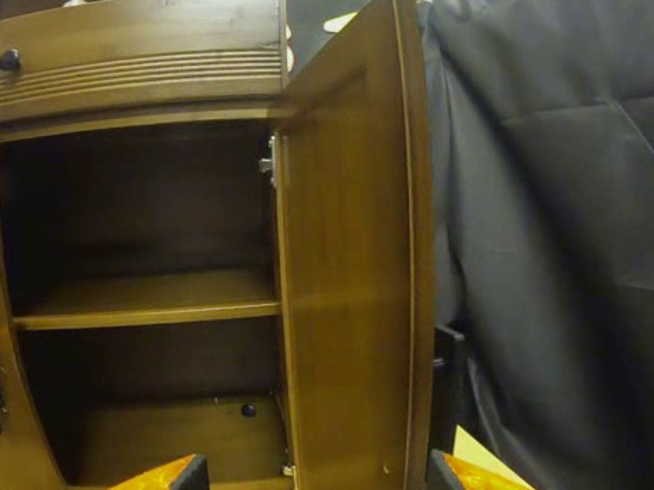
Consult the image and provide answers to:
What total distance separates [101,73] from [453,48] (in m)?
1.110

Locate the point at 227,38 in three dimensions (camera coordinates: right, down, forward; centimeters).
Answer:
(-9.8, -23.8, 40.4)

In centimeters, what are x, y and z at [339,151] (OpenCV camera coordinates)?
(0.7, -5.6, 23.6)

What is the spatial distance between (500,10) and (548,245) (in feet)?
2.282

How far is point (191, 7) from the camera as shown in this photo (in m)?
0.394

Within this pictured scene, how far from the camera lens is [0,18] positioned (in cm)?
64.5

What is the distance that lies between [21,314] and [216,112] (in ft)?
1.029

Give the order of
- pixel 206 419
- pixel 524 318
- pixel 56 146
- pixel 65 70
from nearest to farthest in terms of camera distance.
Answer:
pixel 65 70 → pixel 56 146 → pixel 206 419 → pixel 524 318

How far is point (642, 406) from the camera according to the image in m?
0.693

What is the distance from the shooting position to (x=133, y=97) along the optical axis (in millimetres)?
389

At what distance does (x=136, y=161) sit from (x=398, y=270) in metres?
0.699

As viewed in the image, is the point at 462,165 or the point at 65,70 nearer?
the point at 65,70

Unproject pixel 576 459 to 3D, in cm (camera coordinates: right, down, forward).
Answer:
(58.9, 55.6, 82.4)

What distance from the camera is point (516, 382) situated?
3.272 feet

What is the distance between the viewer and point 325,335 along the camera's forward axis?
0.984 feet

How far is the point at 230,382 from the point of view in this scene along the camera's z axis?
0.843 m

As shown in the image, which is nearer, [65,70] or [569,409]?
[65,70]

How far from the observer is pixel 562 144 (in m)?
0.846

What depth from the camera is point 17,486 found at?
367 mm

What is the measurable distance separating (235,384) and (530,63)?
3.403ft

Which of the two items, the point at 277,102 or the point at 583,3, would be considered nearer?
the point at 277,102

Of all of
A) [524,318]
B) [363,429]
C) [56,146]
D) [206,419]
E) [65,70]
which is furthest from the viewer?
[524,318]

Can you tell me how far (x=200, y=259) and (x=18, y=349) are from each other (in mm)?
440
